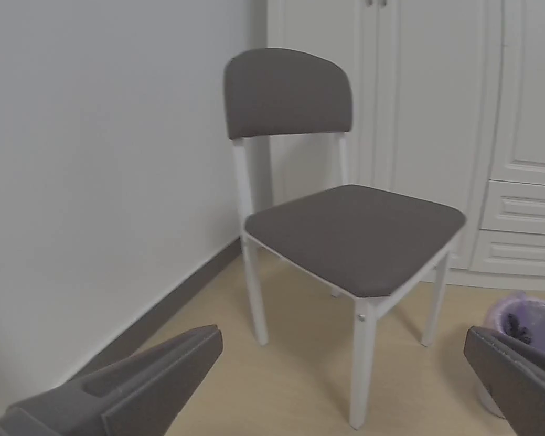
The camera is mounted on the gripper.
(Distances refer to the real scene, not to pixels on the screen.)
### How far is the point at (311,86) away from the point at (226,379)?
80.8 centimeters

### In three-dimensional space, how far apart are the point at (168,243) and the point at (403,379)?
83.9 centimeters

### depth of the point at (311,86)
63.3 centimeters

### I need to know which of the point at (337,257) and the point at (403,379) is farther from the camera.
The point at (403,379)

### Range to the point at (135,237)?
82.6 centimeters

